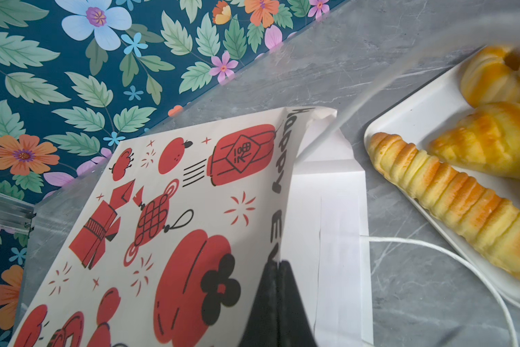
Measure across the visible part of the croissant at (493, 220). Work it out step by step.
Physical span: about 4.9 cm
Edge pixels: (475, 249), (508, 200)
Span in the image = sqrt((508 - 475)^2 + (249 - 200)^2) = 59 px
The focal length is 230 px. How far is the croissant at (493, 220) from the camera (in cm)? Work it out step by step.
Distance from the camera = focal length * physical span / span in the image = 230 * 4.9 / 59 = 19.1 cm
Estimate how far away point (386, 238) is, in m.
0.241
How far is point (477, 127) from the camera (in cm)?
23.1
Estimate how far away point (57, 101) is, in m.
0.375
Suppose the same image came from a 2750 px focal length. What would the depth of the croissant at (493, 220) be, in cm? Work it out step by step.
Distance from the camera = focal length * physical span / span in the image = 2750 * 4.9 / 59 = 228.4 cm
